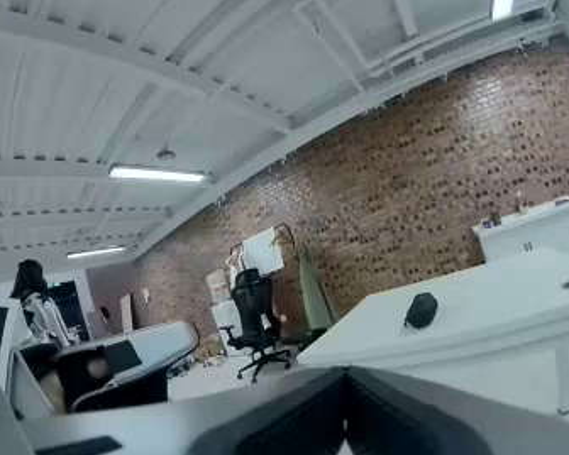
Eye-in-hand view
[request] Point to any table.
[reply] <508, 291>
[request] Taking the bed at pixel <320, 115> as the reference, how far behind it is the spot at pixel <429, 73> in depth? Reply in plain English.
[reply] I can't spot any bed.
